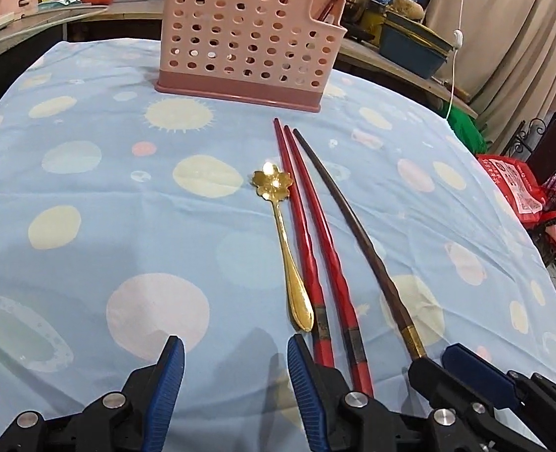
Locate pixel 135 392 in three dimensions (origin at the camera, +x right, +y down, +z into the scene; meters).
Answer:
(-0.041, 0.049, 0.073)

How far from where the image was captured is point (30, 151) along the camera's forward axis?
0.178 meters

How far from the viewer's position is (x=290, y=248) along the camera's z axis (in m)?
0.179

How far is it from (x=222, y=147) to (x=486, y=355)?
0.256 metres

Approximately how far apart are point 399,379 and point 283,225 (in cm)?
11.5

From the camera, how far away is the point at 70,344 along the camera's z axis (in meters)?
0.104

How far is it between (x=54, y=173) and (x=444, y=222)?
0.323 metres

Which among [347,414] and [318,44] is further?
[318,44]

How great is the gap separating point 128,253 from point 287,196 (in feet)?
0.361

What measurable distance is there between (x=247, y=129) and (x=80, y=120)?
5.94 inches

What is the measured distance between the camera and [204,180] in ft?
0.657

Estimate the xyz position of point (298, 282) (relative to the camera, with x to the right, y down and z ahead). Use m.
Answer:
(0.011, 0.030, 0.162)

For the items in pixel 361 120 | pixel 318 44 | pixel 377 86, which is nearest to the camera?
pixel 318 44

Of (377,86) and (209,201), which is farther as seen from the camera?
(377,86)

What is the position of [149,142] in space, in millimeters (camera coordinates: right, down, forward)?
(-97, -67, 215)

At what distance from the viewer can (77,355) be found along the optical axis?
0.102 meters

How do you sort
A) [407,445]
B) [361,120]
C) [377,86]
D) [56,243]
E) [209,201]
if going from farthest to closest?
[377,86], [361,120], [209,201], [56,243], [407,445]

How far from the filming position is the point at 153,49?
38.3 cm

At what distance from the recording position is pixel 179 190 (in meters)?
0.188

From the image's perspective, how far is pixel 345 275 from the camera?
177 mm

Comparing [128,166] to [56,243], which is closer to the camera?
[56,243]

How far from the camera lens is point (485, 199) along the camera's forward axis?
0.336m

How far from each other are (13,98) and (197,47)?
0.745 ft
